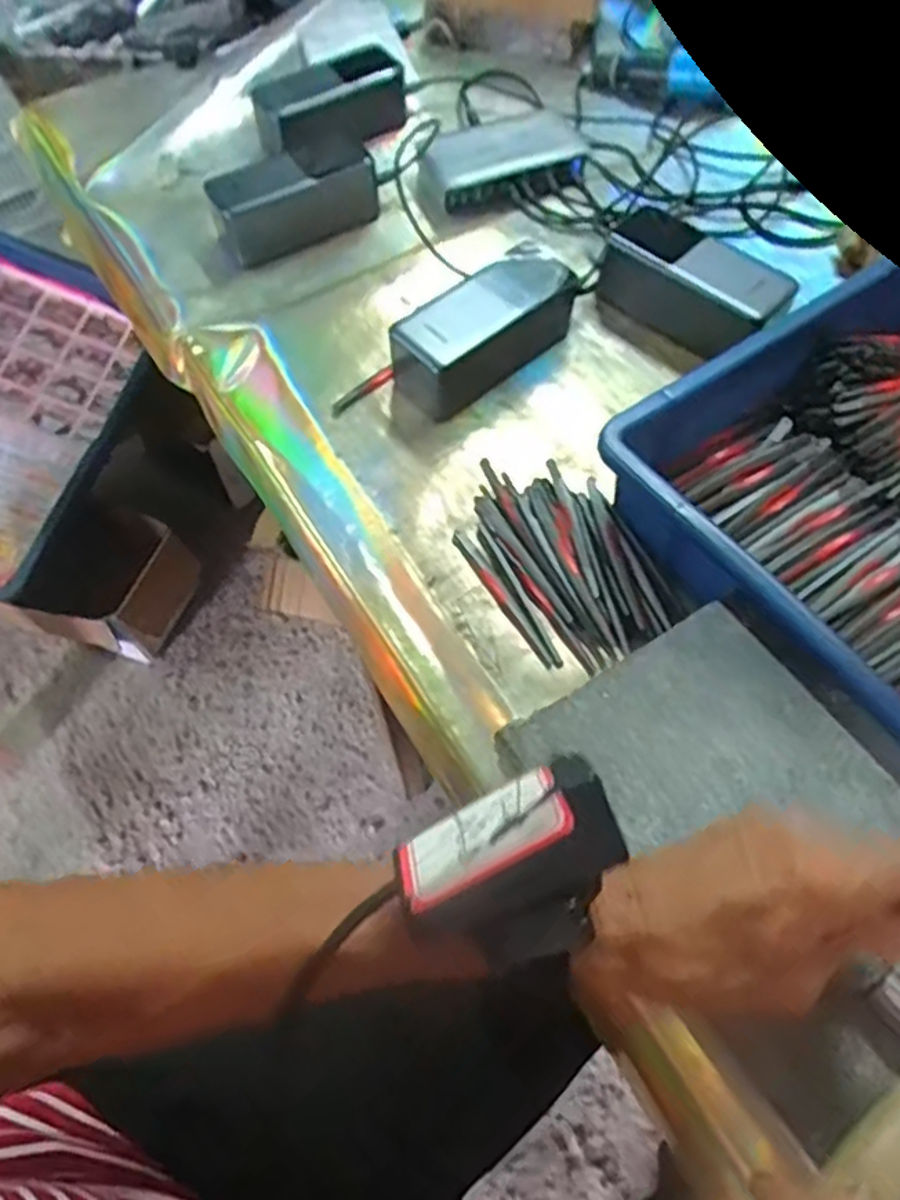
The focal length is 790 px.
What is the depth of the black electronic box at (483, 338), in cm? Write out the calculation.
Endpoints: (395, 389), (568, 267)
True size ≈ 14.1 cm
Apparent size = sqrt((568 - 395)^2 + (389 - 267)^2) = 212 px
Depth = focal length * true size / apparent size = 790 * 14.1 / 212 = 52.5 cm
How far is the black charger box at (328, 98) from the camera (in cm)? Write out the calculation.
Endpoints: (258, 130), (404, 79)
True size ≈ 12.9 cm
Apparent size = sqrt((404 - 258)^2 + (130 - 79)^2) = 155 px
Depth = focal length * true size / apparent size = 790 * 12.9 / 155 = 65.7 cm
